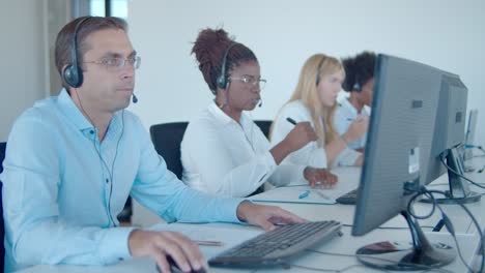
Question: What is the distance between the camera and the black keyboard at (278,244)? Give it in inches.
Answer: It's about 80.3 inches away.

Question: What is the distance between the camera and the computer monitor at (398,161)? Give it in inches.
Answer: It's about 76.3 inches away.

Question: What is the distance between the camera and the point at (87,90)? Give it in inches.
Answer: It's about 92.1 inches away.

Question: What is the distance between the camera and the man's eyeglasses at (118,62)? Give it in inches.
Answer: It's about 92.2 inches away.

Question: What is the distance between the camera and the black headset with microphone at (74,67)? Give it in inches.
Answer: It's about 91.3 inches away.

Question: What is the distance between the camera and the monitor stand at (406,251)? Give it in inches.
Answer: It's about 81.3 inches away.

